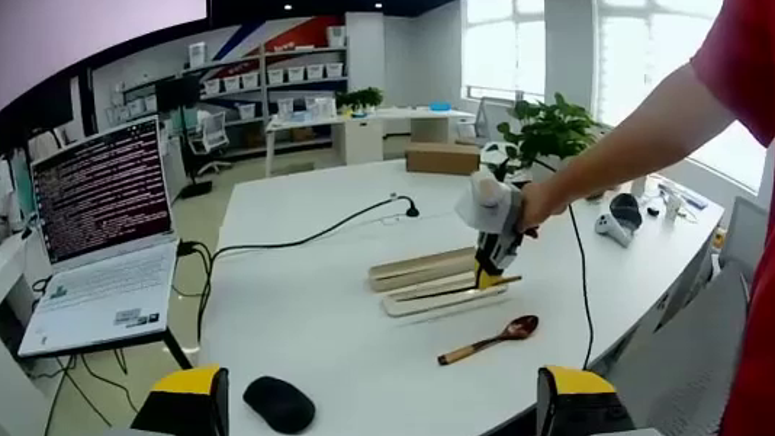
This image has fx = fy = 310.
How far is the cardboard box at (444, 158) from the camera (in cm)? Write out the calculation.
Real span ~ 27.9 cm
Edge pixels: (406, 156), (479, 161)
Span in pixels = sqrt((479 - 406)**2 + (161 - 156)**2) = 73 px
Distance from the camera = focal length * real span / span in pixels = 310 * 27.9 / 73 = 118.5 cm
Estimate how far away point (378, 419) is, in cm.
33.6
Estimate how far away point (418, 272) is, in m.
0.596
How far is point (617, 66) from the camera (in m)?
1.883
